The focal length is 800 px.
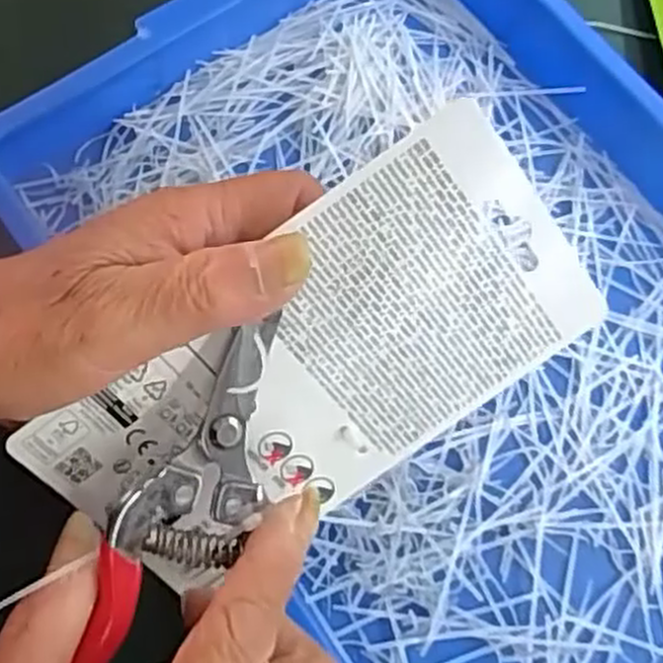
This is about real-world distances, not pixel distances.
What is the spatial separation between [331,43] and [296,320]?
0.199 metres

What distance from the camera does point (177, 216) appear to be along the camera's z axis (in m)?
0.239

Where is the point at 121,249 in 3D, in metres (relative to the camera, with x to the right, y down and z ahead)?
(-0.063, -0.025, 0.231)

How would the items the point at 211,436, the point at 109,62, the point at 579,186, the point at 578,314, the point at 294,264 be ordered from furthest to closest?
the point at 579,186, the point at 109,62, the point at 578,314, the point at 211,436, the point at 294,264

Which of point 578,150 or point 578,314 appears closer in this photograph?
point 578,314

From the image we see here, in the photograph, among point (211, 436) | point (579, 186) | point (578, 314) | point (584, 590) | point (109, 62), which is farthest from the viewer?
point (579, 186)

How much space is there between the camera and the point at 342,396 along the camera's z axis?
0.913 ft

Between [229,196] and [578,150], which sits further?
[578,150]

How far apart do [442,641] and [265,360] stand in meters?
0.161

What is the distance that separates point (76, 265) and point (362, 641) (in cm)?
20.6

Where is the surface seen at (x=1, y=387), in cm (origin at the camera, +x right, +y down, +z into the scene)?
(-9.5, 1.5, 22.7)

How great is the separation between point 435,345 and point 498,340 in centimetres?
2.2

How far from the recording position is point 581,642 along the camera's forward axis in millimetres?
365

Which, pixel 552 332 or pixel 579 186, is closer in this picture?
pixel 552 332

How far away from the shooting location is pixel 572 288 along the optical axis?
10.87 inches

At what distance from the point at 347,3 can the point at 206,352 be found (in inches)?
9.42

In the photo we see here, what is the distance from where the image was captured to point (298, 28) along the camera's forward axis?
1.311ft

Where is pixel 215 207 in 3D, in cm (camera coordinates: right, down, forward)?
(-3.7, -3.9, 24.4)

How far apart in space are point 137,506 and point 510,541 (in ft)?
0.604

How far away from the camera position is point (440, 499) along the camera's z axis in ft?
1.193

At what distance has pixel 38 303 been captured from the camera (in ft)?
0.739

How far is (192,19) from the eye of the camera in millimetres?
347

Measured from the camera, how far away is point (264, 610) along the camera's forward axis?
24.0 cm
